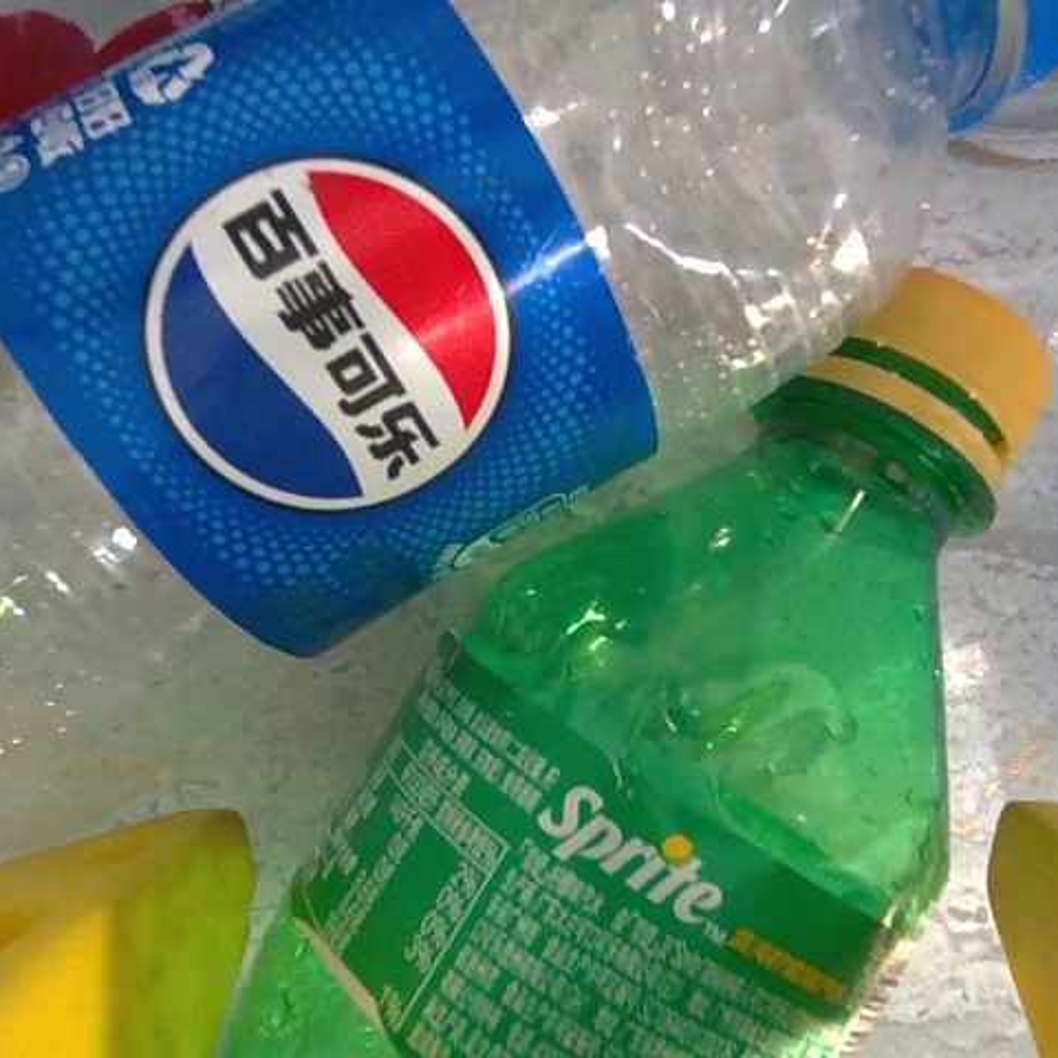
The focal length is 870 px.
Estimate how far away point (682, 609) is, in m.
0.084
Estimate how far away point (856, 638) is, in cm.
8.4
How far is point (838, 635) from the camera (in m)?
0.084
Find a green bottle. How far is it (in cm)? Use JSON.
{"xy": [642, 827], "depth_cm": 7.3}
